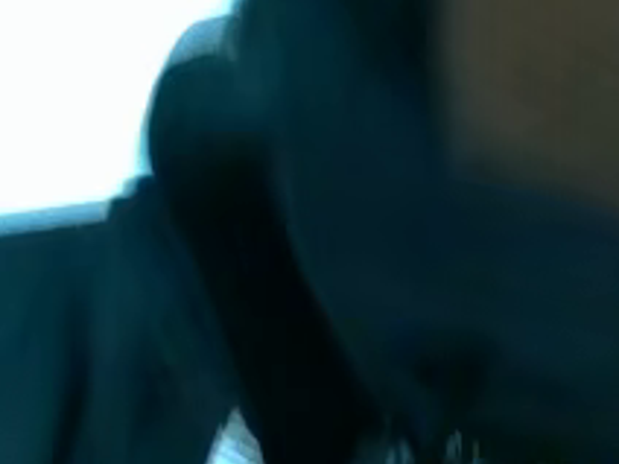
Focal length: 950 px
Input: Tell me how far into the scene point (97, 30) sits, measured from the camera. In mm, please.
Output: 243
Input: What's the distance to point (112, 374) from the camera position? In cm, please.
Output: 25.8
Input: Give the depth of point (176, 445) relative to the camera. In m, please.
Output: 0.266
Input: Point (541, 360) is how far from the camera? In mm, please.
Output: 257
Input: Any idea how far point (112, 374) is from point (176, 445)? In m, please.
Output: 0.027
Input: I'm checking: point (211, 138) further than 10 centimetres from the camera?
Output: yes
